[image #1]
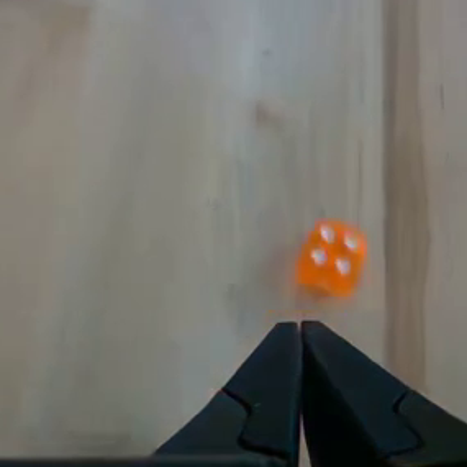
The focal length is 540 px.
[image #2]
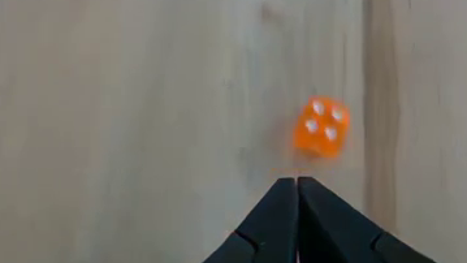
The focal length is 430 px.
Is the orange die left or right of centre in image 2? right
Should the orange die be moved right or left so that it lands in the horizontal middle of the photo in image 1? left
